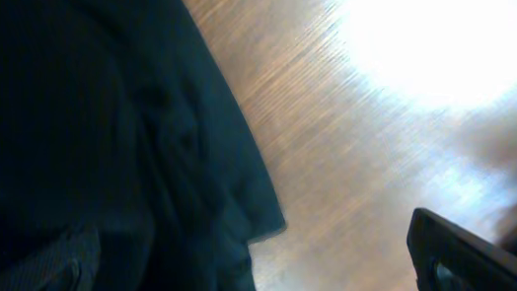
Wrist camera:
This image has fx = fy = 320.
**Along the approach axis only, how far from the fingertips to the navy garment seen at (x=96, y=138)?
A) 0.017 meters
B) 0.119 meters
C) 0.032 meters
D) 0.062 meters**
D

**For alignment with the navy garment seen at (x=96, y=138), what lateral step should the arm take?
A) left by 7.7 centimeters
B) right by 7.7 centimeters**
A

